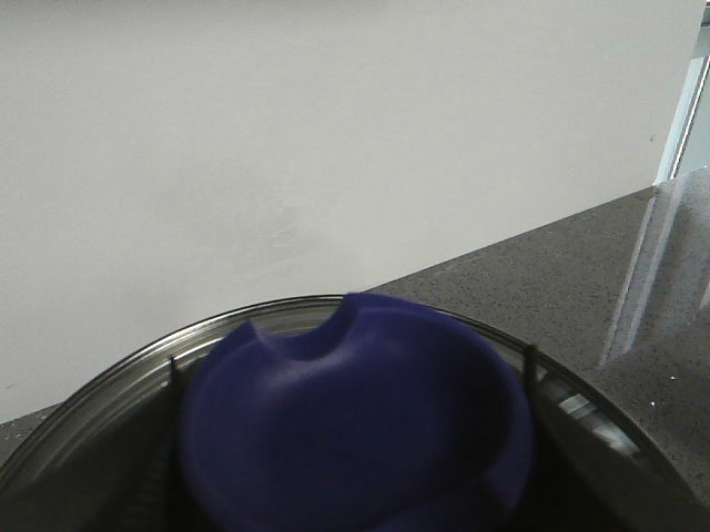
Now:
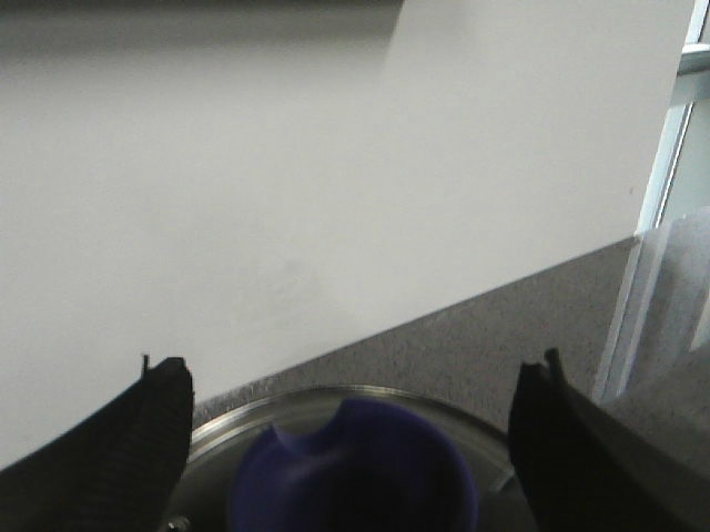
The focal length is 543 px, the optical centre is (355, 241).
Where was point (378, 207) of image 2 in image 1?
[384, 148]
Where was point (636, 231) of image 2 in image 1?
[654, 181]
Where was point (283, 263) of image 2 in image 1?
[283, 207]
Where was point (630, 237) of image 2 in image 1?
[649, 188]
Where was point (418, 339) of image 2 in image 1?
[427, 290]
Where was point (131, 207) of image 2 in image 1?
[114, 140]
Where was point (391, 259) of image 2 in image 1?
[397, 206]
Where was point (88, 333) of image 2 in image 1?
[74, 278]
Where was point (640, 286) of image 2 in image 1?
[661, 235]
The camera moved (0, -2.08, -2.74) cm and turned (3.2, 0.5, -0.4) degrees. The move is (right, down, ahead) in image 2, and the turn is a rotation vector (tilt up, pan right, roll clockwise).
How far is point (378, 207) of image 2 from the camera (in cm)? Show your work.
Match in image 1: (384, 148)
Lens distortion: small
With the camera's turn undone = (384, 148) rotated by (-3.2, -0.5, 0.4) degrees = (380, 179)
Shift in y = 179 - 207 = -28 px
Pixels from centre = 179 - 241 = -62 px
Depth = (focal length · move down - pixels from centre · move ahead) / shift = (543 · (-2.08) - (-62) · (-2.74)) / (-28) = (-1129.44 - 169.88) / (-28) = -1299.32 / (-28) = 46.4 cm
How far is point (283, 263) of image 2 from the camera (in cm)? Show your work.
Match in image 1: (283, 207)
Lens distortion: small
With the camera's turn undone = (283, 207) rotated by (-3.2, -0.5, 0.4) degrees = (278, 237)
Shift in y = 237 - 263 = -26 px
Pixels from centre = 237 - 241 = -4 px
Depth = (focal length · move down - pixels from centre · move ahead) / shift = (543 · (-2.08) - (-4) · (-2.74)) / (-26) = (-1129.44 - 10.96) / (-26) = -1140.4 / (-26) = 43.9 cm
